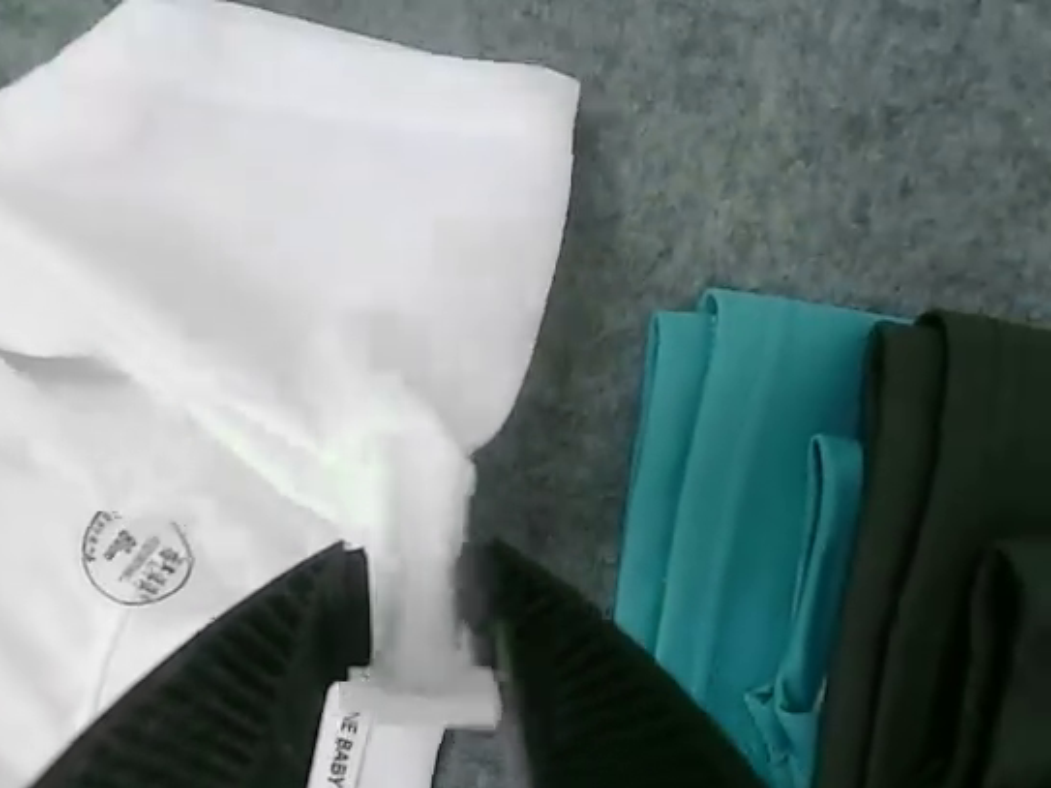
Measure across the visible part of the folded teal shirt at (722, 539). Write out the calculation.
Real size ≈ 4.6 cm
Edges: (624, 518), (847, 567)
Size in pixels = √((847 - 624)² + (567 - 518)²) = 228 px
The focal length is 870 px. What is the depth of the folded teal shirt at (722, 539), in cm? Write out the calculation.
Depth = focal length × real size / size in pixels = 870 × 4.6 / 228 = 17.6 cm
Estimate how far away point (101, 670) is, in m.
0.185
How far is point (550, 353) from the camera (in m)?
0.189
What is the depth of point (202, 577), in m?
0.178
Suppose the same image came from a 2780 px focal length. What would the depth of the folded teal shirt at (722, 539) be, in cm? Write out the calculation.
Depth = focal length × real size / size in pixels = 2780 × 4.6 / 228 = 56.1 cm
